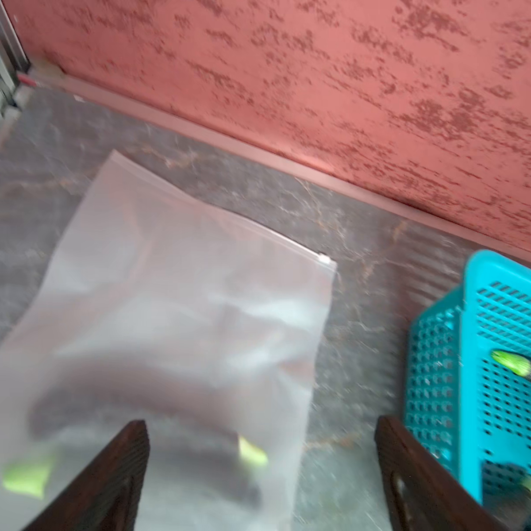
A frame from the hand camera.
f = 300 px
How far to the left or right of where the gripper is pointing is the teal basket at pixel <499, 434>?
Answer: right 26.0 centimeters
Operator here: in the gripper camera, should I jog up or down to aim at the teal basket at pixel <499, 434>?
Answer: down
How far ahead of the fingertips, in the direction they point, is the teal basket at pixel <499, 434>?
Answer: 14.9 centimeters
